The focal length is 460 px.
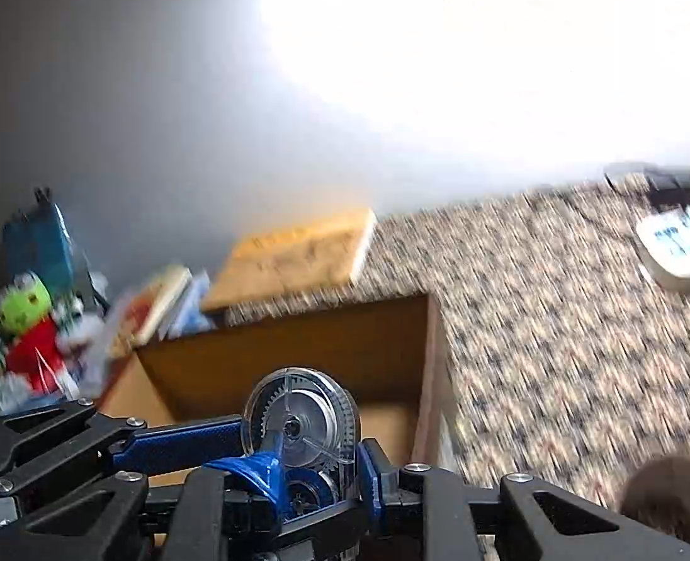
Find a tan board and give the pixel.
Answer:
[297,260]

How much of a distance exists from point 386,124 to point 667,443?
1.700 ft

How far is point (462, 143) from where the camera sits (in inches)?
24.36

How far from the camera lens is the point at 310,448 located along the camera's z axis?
0.133m

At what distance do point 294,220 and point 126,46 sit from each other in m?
0.405

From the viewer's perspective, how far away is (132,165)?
750 mm

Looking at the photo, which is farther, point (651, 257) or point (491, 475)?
point (651, 257)

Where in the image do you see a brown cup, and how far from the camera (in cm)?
(678, 500), 22.3 cm

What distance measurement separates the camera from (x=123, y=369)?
433 millimetres

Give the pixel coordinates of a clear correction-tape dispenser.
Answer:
(303, 415)

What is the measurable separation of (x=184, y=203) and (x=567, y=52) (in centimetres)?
64.4

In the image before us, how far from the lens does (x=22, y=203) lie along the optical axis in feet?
2.769

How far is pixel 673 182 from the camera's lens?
1.539ft

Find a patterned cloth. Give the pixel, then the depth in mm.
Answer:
(574, 349), 387 mm

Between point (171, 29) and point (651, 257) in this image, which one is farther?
point (171, 29)

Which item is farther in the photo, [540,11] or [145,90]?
[145,90]

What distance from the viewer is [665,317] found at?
36.9 centimetres

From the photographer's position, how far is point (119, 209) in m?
0.810

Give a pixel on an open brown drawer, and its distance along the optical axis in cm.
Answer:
(297, 349), 40.7 cm

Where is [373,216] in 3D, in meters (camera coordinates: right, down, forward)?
(0.043, -0.098, 0.712)

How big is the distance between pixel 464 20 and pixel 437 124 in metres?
0.153

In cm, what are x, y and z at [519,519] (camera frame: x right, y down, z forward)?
(3.2, 4.2, 7.2)
